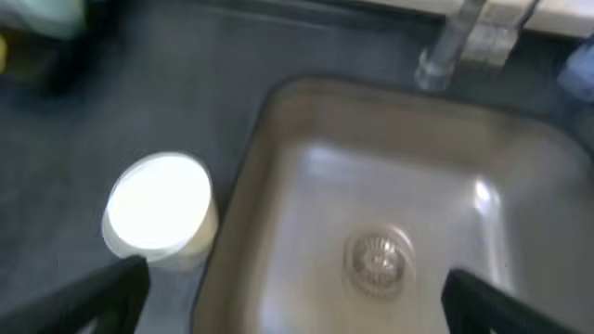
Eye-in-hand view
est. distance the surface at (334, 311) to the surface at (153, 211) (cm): 32.8
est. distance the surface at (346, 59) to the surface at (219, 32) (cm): 18.6
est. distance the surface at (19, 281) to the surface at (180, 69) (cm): 28.4
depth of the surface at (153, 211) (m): 0.231
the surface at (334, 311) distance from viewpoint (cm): 45.1
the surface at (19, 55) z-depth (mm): 393
